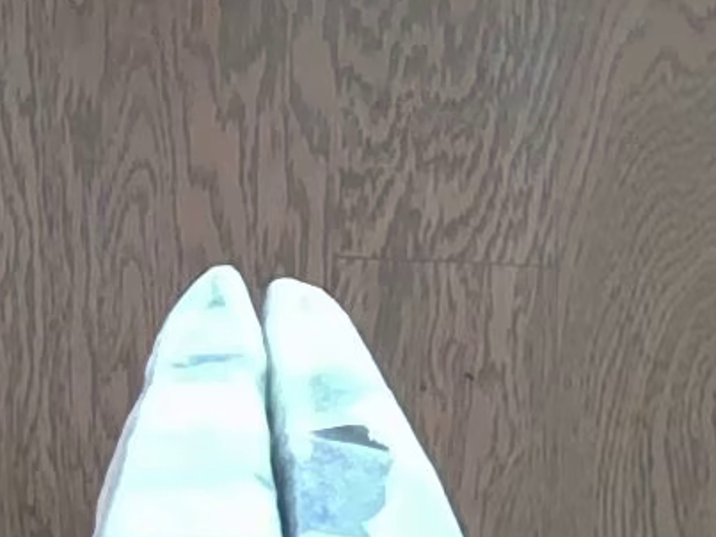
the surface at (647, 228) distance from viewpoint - 28 inches
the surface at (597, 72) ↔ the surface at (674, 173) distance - 3 inches
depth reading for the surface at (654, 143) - 28 inches
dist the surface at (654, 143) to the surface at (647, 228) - 2 inches
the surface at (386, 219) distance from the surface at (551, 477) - 7 inches
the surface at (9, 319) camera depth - 25 inches
